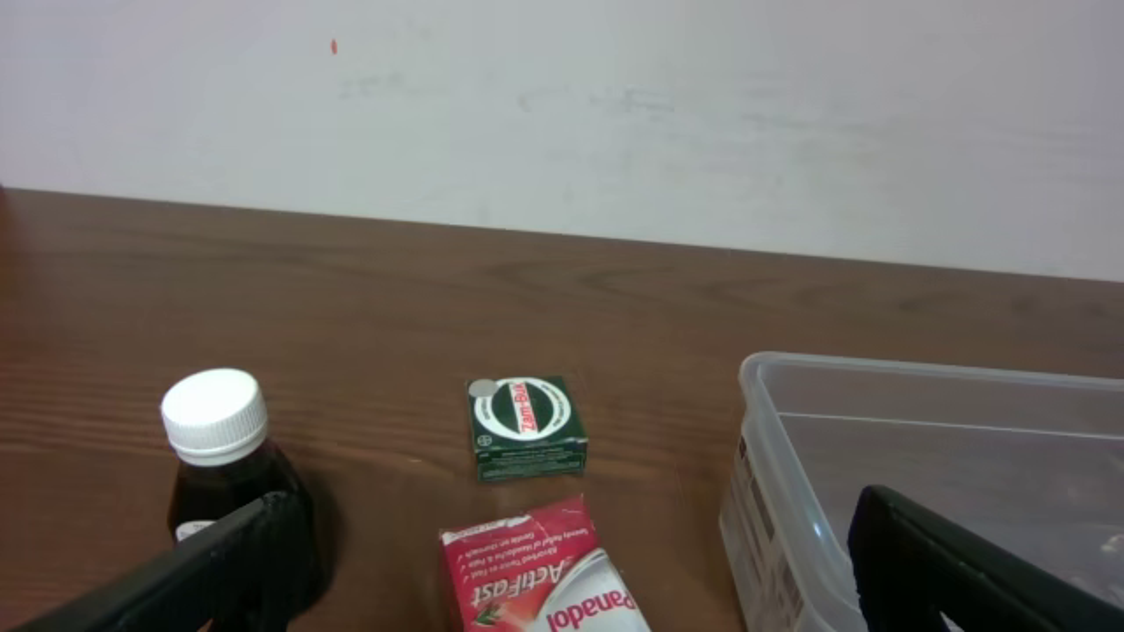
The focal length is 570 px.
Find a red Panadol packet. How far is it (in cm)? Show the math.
Pixel: (536, 578)
Endpoints: (458, 603), (612, 563)
Span in pixels = √((612 − 458)² + (603 − 563)²) = 159 px
Real span ≈ 6.5 cm
Depth = focal length × real span / span in pixels = 570 × 6.5 / 159 = 23.3 cm
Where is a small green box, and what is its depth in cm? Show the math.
Pixel: (529, 432)
Endpoints: (470, 431), (581, 421)
Span in pixels = √((581 − 470)² + (431 − 421)²) = 111 px
Real span ≈ 6.4 cm
Depth = focal length × real span / span in pixels = 570 × 6.4 / 111 = 32.9 cm
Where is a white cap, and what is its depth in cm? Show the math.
Pixel: (213, 406)
Endpoints: (201, 372), (228, 462)
Span in pixels = √((228 − 201)² + (462 − 372)²) = 94 px
Real span ≈ 3.4 cm
Depth = focal length × real span / span in pixels = 570 × 3.4 / 94 = 20.6 cm
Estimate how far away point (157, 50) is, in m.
0.520
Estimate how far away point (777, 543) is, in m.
0.221
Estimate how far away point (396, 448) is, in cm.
33.7
